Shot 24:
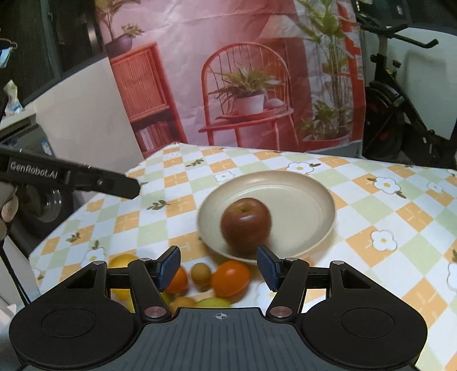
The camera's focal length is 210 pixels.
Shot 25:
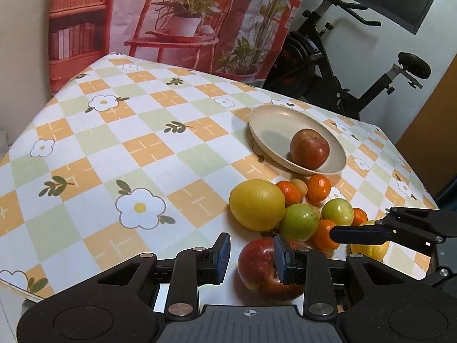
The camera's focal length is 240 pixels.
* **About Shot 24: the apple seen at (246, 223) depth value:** 22.7 cm
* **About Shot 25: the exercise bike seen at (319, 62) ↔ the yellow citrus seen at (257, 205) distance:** 135.1 cm
